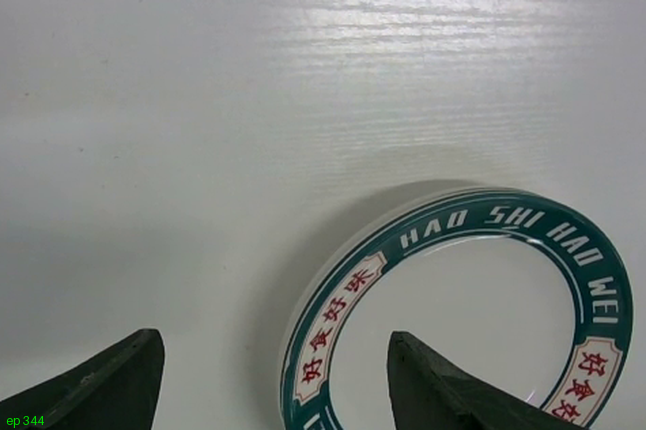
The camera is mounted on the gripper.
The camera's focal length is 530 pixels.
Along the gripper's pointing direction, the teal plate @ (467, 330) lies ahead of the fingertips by 83 millimeters.
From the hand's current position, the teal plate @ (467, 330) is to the right.
